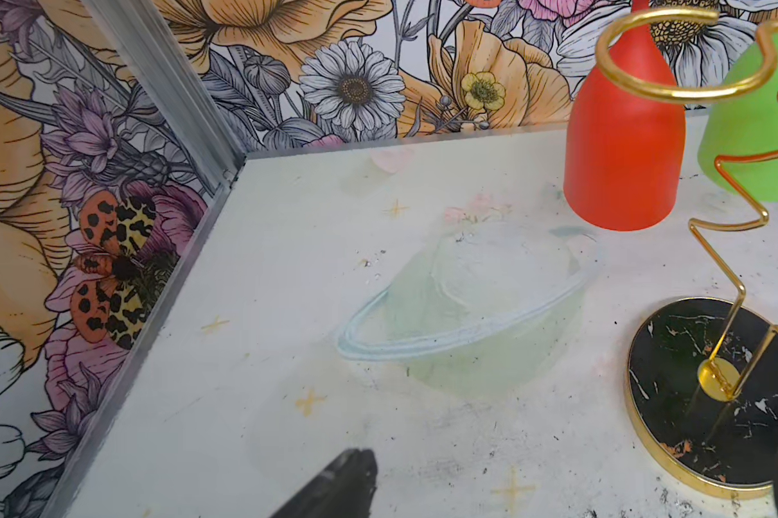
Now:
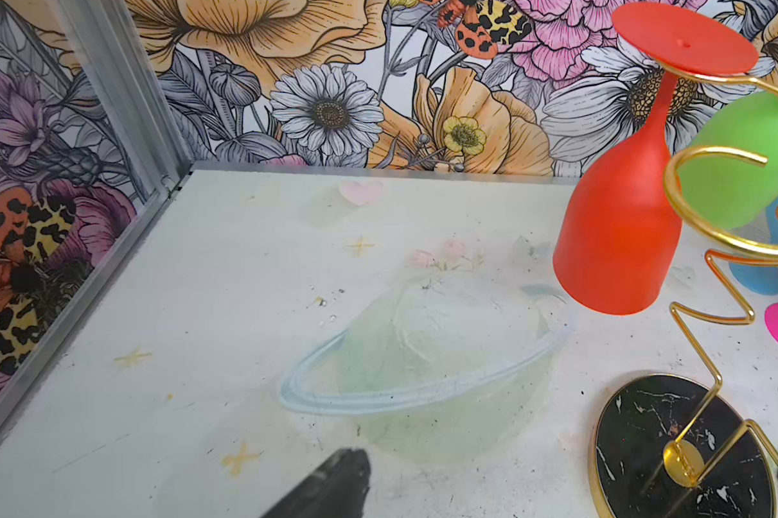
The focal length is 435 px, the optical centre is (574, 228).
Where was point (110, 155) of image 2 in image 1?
[175, 156]
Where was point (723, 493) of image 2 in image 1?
[761, 405]
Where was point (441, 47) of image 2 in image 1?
[446, 3]
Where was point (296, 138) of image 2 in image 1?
[330, 118]
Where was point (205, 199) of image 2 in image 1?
[259, 185]
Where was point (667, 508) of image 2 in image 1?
[704, 421]
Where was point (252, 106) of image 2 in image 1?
[286, 93]
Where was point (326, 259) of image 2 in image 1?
[367, 225]
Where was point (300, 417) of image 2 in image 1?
[356, 364]
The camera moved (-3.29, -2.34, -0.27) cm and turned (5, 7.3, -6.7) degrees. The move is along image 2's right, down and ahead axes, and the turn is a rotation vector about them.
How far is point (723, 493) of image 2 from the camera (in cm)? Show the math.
In image 1: (761, 405)
Lens distortion: small, but non-square pixels can throw off triangulation
Depth by eye ≈ 34.8 cm
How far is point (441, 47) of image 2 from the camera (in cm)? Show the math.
In image 1: (446, 3)
Lens distortion: small, but non-square pixels can throw off triangulation
Depth by eye ≈ 53.3 cm
